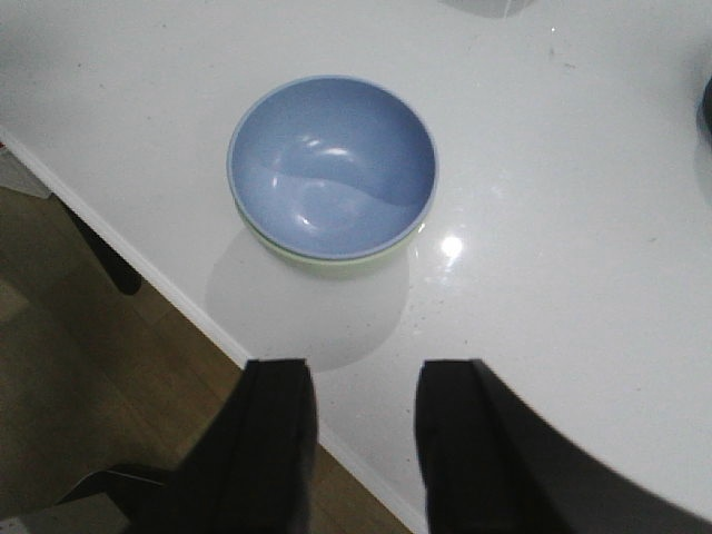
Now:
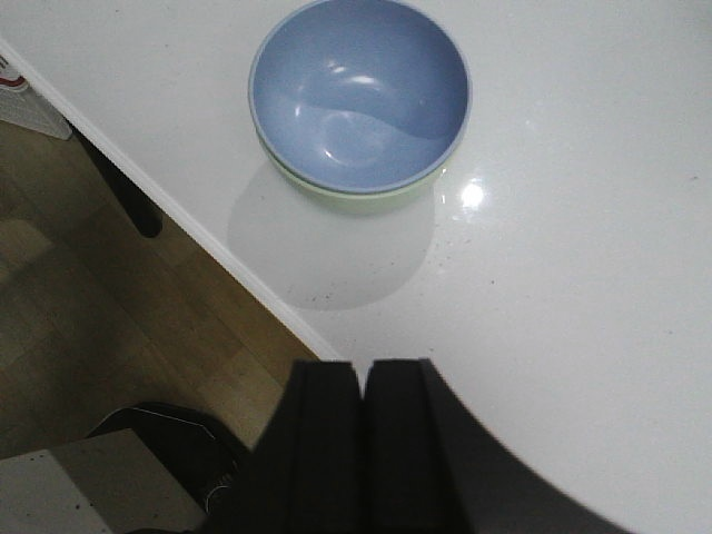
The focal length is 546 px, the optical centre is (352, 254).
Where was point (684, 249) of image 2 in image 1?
[645, 308]
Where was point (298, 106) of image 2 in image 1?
[275, 176]
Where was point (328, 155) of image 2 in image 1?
[305, 221]
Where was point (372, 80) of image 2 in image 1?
[345, 152]
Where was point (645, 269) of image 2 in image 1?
[609, 328]
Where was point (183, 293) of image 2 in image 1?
[161, 350]
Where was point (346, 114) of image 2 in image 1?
[322, 182]
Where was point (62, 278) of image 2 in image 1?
[38, 337]
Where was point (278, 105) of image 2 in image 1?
[257, 176]
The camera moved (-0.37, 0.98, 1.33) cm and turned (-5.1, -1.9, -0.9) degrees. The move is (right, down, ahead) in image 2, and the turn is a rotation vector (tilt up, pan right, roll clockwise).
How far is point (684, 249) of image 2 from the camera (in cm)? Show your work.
In image 1: (645, 308)
Lens distortion: small
Corrected for the turn = (645, 308) rotated by (5.1, 1.9, 0.9) degrees = (667, 265)
Disparity in x = 667 − 684 = -17 px
Pixels from centre = 667 − 352 = 315 px
Depth = (focal length × move right − pixels from centre × move ahead) / disparity = (546 × (-0.37) − 315 × 1.33) / (-17) = (-202.02 − 418.95) / (-17) = -620.97 / (-17) = 36.5 cm
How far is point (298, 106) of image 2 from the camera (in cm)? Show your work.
In image 1: (275, 176)
Lens distortion: small
Corrected for the turn = (275, 176) rotated by (5.1, 1.9, 0.9) degrees = (294, 125)
Disparity in y = 125 − 106 = 19 px
Pixels from centre = 125 − 254 = -129 px
Depth = (focal length × move down − pixels from centre × move ahead) / disparity = (546 × 0.98 − (-129) × 1.33) / 19 = (535.08 − (-171.57)) / 19 = 706.65 / 19 = 37.2 cm
